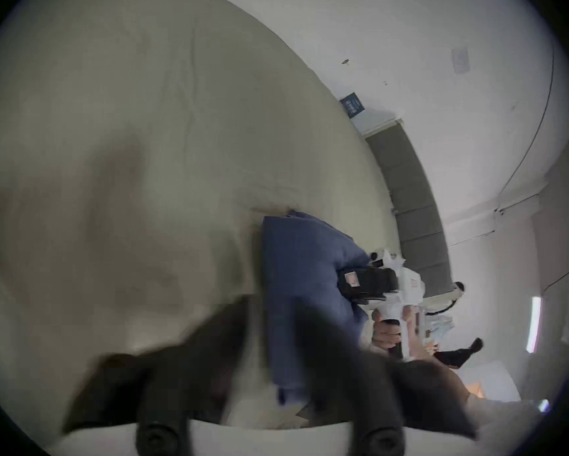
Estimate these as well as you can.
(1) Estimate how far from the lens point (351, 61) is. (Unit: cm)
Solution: 70.5 centimetres.
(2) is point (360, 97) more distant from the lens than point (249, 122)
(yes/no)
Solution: Yes.
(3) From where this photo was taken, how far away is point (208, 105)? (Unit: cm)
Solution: 15.2 centimetres.
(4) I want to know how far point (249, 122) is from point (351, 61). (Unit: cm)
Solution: 101.1 centimetres.
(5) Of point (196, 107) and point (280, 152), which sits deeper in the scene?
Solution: Point (280, 152).
